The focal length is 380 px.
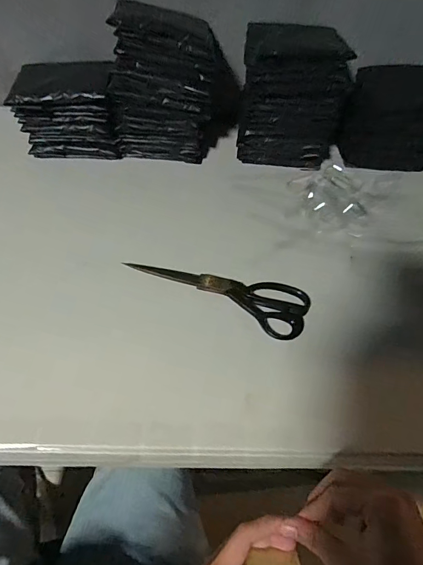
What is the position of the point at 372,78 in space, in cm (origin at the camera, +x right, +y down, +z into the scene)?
(26.7, -33.6, 62.5)

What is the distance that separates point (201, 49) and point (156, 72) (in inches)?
2.80

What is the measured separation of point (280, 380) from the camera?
44.0 cm

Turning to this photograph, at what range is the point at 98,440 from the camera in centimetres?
44.3

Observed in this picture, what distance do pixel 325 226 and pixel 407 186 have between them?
194 millimetres

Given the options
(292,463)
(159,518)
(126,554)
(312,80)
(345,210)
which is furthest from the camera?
(345,210)

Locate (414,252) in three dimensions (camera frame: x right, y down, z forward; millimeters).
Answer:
(303, -45, 564)

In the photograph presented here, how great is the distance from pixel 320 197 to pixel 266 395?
36.1 centimetres

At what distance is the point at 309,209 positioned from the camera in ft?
2.007

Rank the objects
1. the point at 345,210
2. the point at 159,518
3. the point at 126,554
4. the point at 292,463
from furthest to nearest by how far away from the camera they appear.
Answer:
1. the point at 345,210
2. the point at 159,518
3. the point at 126,554
4. the point at 292,463

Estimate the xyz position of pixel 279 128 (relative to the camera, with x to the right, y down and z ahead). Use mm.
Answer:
(109, -247, 607)

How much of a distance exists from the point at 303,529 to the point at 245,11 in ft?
2.522

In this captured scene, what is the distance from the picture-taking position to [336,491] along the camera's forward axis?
31.6 centimetres

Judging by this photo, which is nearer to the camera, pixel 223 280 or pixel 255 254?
pixel 223 280

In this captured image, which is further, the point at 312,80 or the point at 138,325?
the point at 312,80

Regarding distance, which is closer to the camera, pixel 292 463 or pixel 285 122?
pixel 292 463

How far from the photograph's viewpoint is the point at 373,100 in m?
0.635

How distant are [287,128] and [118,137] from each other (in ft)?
0.902

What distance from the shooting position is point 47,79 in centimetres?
59.7

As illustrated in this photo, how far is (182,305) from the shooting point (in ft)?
1.613

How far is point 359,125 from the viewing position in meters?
0.655

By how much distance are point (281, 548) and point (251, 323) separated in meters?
0.232

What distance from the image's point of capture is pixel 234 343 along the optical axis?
0.457m
